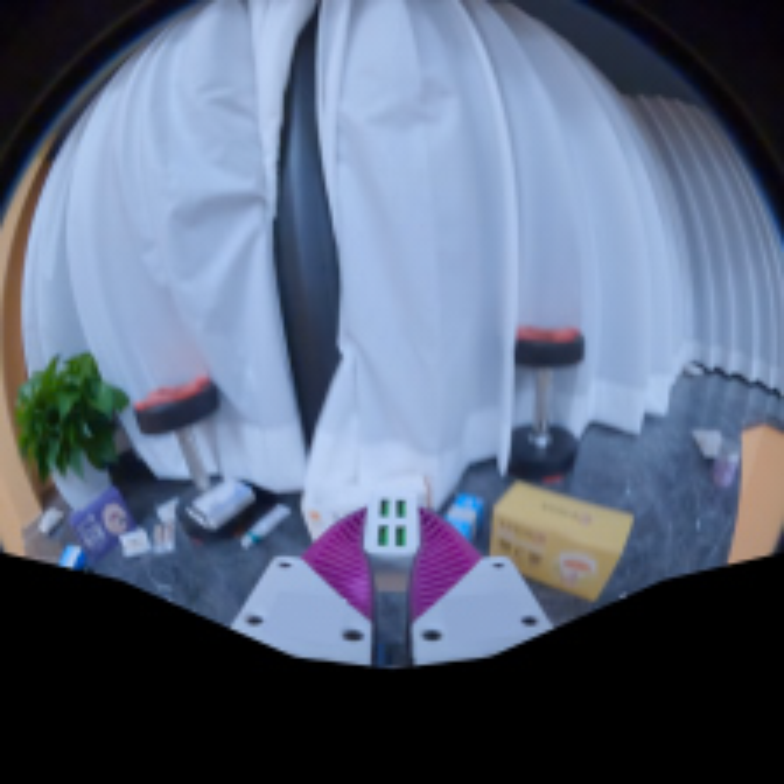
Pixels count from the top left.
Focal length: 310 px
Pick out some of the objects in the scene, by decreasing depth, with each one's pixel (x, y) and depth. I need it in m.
black red stool: [540, 449]; 0.530 m
white tube: [260, 530]; 0.457 m
white plastic packet: [229, 498]; 0.438 m
blue small box: [467, 512]; 0.409 m
black red stool: [166, 411]; 0.359 m
yellow cardboard box: [575, 547]; 0.252 m

